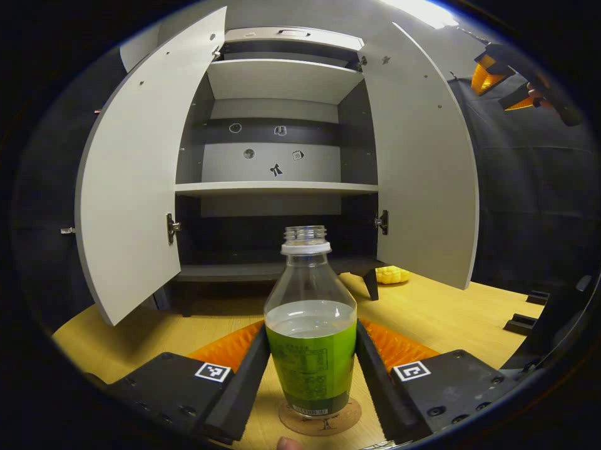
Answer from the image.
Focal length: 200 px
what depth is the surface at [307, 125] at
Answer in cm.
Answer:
68.4
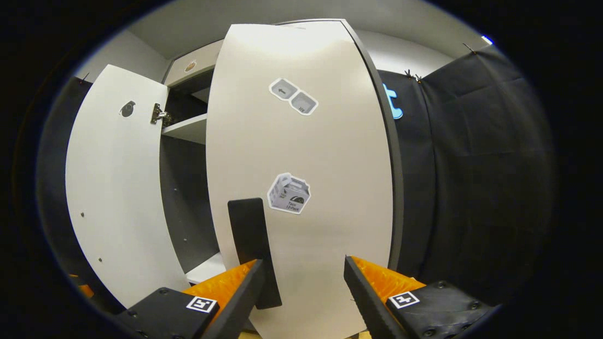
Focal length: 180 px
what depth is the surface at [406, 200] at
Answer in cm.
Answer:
88.5
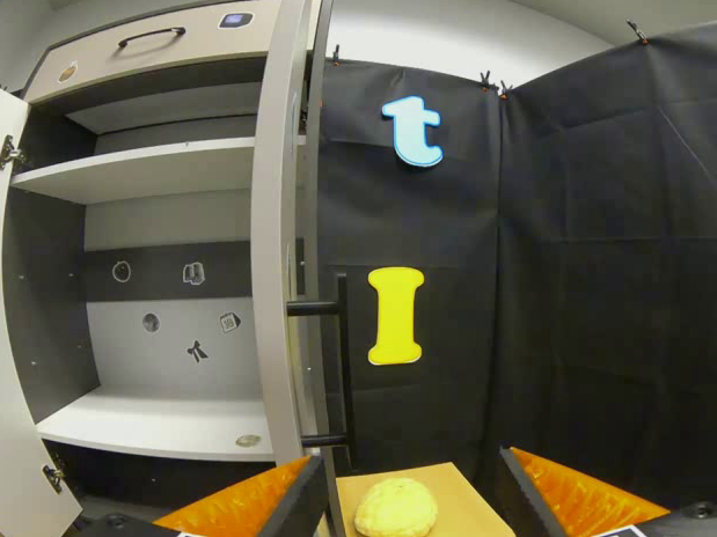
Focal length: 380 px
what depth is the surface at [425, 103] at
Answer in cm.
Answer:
118.7
